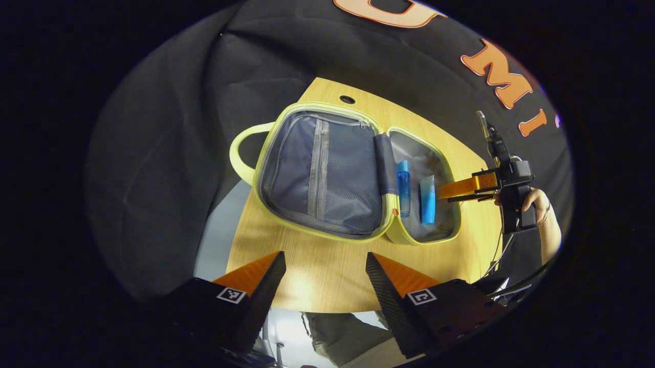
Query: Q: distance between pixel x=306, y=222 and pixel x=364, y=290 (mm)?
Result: 185 millimetres
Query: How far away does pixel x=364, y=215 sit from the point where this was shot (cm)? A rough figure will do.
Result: 27 centimetres
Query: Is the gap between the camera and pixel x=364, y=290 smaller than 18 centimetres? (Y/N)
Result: N
